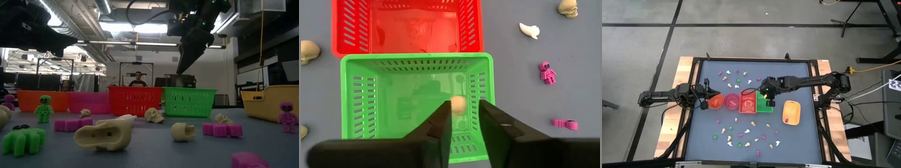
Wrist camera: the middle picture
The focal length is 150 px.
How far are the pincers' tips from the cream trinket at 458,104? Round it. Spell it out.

ten centimetres

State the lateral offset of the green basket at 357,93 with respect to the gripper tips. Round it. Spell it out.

eleven centimetres to the left

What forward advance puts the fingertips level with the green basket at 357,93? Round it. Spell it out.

five centimetres

